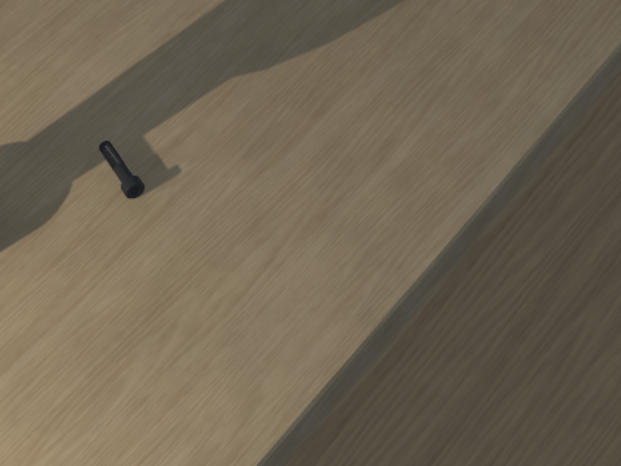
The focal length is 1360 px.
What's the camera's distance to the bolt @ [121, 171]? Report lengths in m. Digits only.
0.969

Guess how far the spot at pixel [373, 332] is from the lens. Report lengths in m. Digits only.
0.875

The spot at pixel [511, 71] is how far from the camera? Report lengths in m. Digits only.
1.013

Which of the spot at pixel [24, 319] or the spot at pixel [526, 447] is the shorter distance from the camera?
spot at pixel [24, 319]

